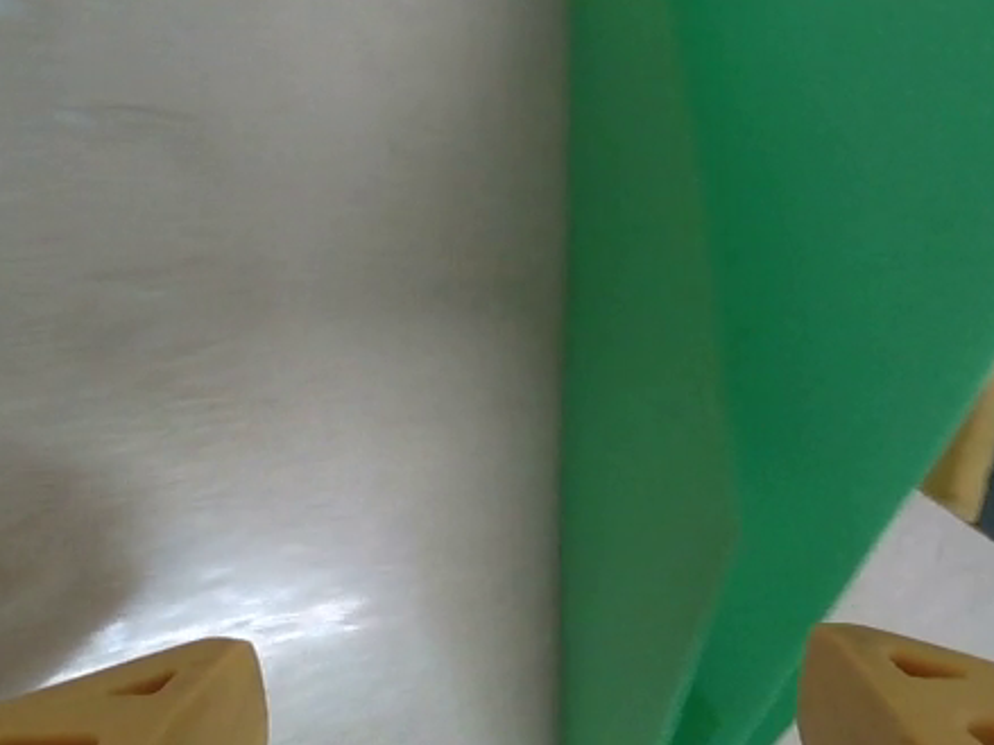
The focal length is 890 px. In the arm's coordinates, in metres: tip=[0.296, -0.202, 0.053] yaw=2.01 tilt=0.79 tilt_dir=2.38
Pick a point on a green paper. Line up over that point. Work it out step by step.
Green paper: pixel (854, 130)
Where the gripper would land: (336, 556)
Offset right in the picture ~ 0.051 m
Offset up in the picture ~ 0.057 m
Picture right, in the arm's axes = (cos(yaw), sin(yaw)) = (cos(2.01), sin(2.01)) = (-0.425, 0.905)
Picture up, in the arm's axes = (-sin(yaw), cos(yaw)) = (-0.905, -0.425)
Move = offset right * picture right + offset up * picture up = 0.051 * (-0.425, 0.905) + 0.057 * (-0.905, -0.425) = (-0.073, 0.022) m
Target = tip + move = (0.296, -0.202) + (-0.073, 0.022) = (0.223, -0.180) m
Distance to move = sqrt((-0.073)**2 + 0.022**2) = 0.076 m
Lined up before the move (within 0.02 m)? 0.076 >= 0.02, so no
